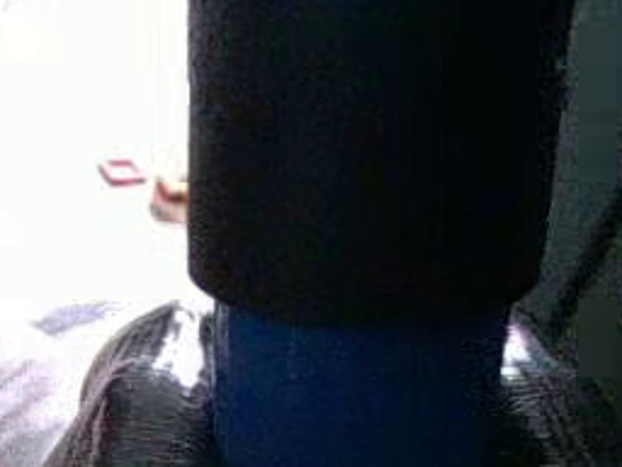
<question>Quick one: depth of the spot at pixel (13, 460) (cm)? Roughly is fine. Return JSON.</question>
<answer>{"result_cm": 106}</answer>
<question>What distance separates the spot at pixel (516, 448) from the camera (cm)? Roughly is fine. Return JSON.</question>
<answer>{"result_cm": 7}</answer>
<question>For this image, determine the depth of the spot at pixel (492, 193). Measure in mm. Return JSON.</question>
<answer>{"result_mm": 61}</answer>
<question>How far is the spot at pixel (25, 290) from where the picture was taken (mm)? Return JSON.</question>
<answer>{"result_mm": 1298}</answer>
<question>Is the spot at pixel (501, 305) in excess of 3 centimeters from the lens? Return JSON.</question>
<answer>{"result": true}</answer>
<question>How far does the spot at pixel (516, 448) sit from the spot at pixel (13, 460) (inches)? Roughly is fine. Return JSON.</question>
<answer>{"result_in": 42}</answer>
